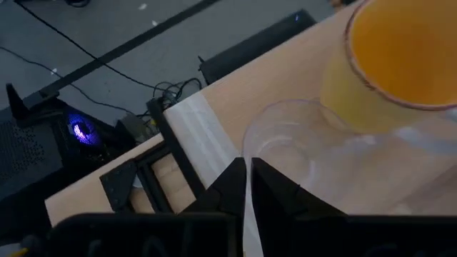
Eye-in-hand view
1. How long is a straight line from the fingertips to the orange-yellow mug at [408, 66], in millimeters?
Approximately 136 millimeters
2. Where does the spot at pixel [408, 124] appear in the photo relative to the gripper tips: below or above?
Above
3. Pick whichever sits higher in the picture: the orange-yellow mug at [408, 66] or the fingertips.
The orange-yellow mug at [408, 66]
